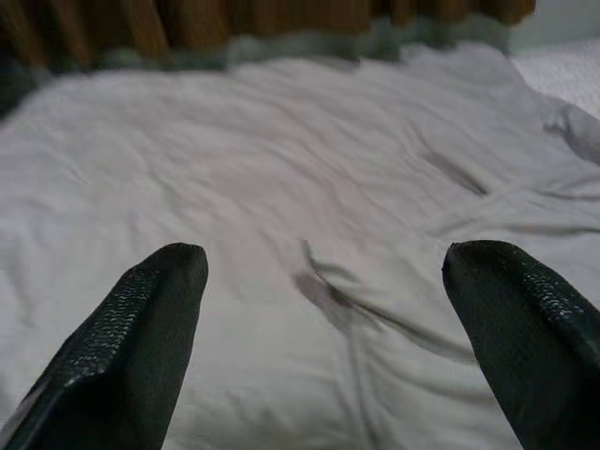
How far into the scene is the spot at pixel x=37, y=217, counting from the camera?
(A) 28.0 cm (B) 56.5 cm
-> B
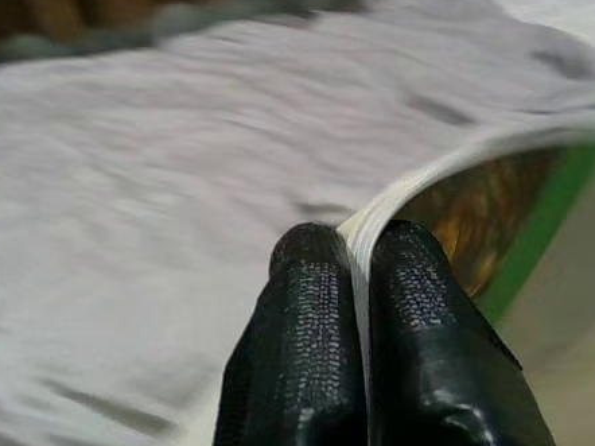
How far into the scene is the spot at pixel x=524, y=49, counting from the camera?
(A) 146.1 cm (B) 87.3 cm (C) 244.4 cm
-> B
